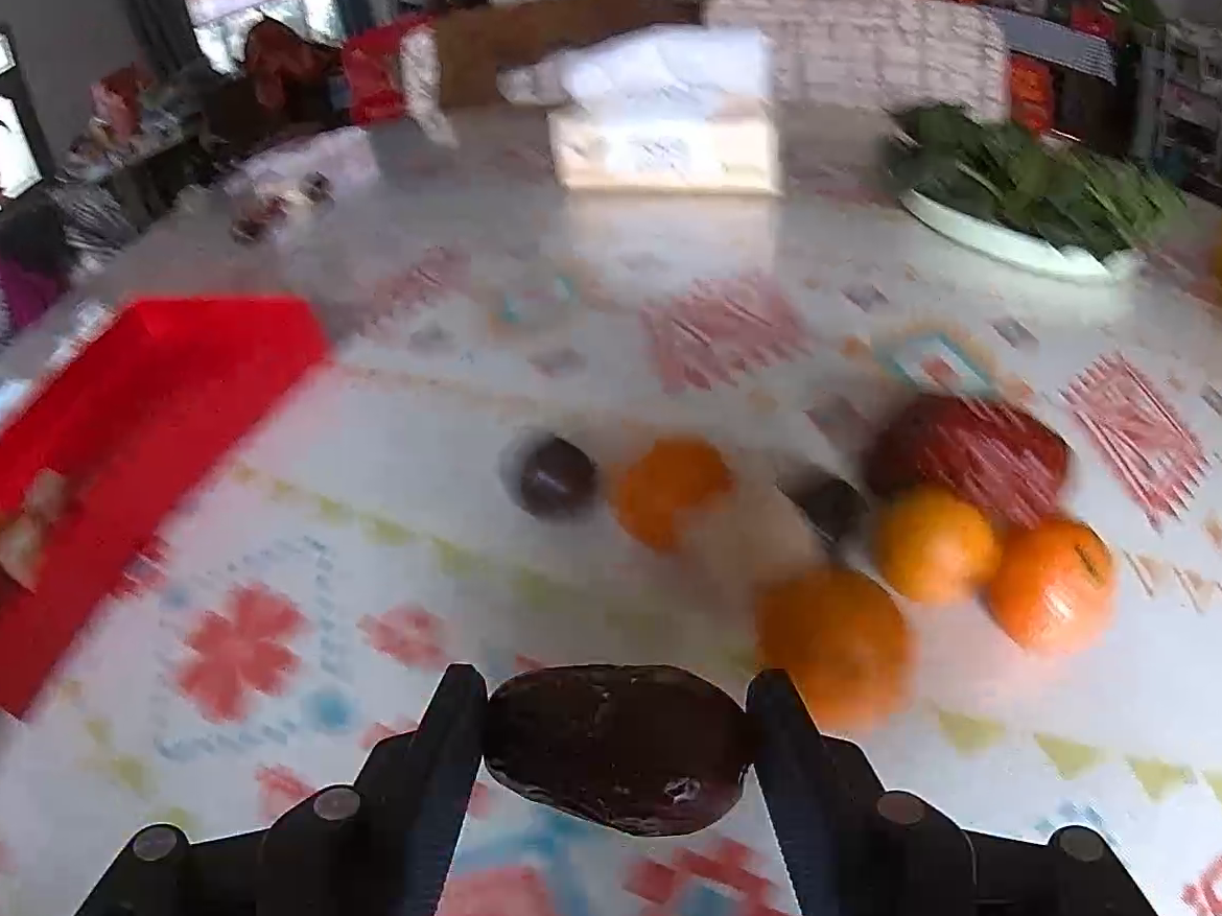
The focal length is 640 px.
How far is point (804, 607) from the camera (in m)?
0.134
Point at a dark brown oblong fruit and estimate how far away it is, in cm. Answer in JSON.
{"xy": [617, 751], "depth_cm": 9.5}
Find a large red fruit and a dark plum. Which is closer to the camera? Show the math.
Large red fruit: at (972, 458), depth ≈ 12.7 cm
Dark plum: at (557, 473), depth ≈ 18.7 cm
Depths: 12.7 < 18.7
Closer: large red fruit
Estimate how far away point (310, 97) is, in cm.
279.7
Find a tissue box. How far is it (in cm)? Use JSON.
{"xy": [664, 144], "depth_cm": 34.3}
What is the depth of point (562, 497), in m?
0.188
